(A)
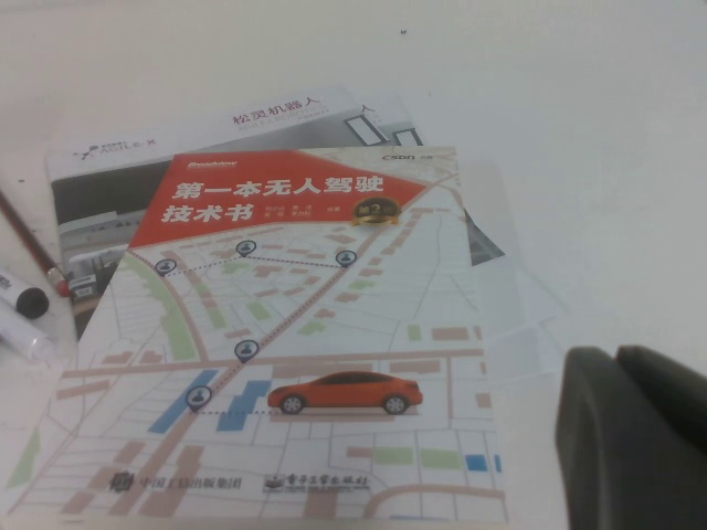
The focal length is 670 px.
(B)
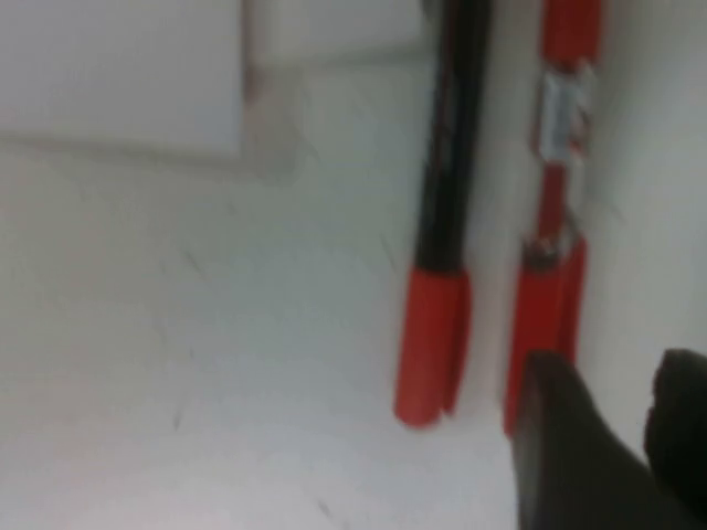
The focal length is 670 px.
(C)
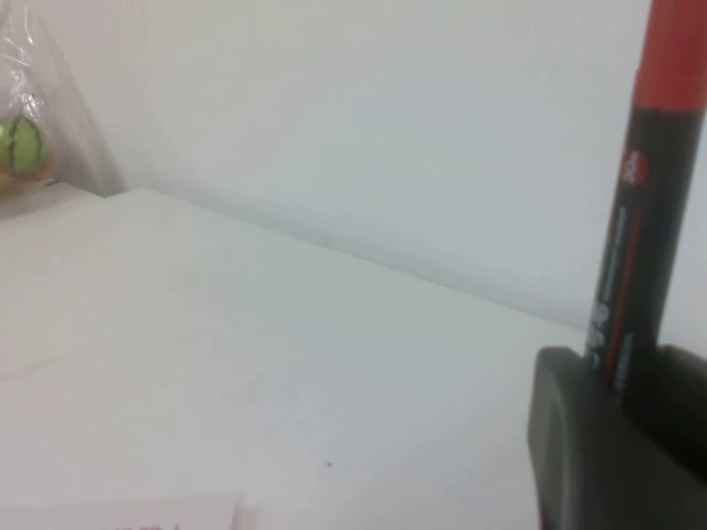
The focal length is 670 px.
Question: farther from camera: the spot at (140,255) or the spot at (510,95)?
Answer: The spot at (140,255)

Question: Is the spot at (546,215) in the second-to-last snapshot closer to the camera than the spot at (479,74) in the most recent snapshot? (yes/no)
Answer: Yes

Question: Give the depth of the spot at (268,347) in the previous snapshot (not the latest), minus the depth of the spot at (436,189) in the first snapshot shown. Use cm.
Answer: -19.5 cm

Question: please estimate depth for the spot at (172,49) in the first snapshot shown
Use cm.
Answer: Roughly 61.9 cm

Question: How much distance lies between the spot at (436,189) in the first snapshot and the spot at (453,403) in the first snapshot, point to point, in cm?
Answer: Roughly 15.1 cm

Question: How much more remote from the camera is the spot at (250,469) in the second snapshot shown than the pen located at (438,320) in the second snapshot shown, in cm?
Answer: Roughly 3.0 cm

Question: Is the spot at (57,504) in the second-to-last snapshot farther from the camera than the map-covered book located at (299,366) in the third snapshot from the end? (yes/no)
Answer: No

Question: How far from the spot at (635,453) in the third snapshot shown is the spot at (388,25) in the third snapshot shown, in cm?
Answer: Roughly 46.3 cm

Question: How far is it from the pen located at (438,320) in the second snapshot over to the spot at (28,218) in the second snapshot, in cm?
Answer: Roughly 10.9 cm

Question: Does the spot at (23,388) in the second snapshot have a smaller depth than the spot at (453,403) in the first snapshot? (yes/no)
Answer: Yes

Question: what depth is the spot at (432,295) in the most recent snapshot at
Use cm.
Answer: Roughly 54.0 cm

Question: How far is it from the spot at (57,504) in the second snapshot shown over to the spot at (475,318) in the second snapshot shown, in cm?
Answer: Roughly 13.8 cm

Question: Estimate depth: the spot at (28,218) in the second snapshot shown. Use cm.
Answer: Roughly 17.4 cm

